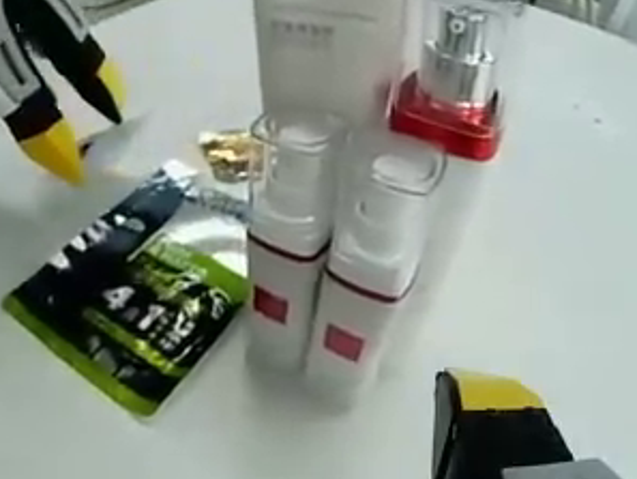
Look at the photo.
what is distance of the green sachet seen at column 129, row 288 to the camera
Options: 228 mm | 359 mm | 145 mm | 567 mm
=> 228 mm
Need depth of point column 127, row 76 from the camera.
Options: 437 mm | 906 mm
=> 437 mm
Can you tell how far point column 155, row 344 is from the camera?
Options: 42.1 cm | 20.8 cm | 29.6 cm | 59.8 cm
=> 20.8 cm
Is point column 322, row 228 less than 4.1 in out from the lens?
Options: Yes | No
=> No
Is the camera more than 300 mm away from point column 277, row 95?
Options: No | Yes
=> No
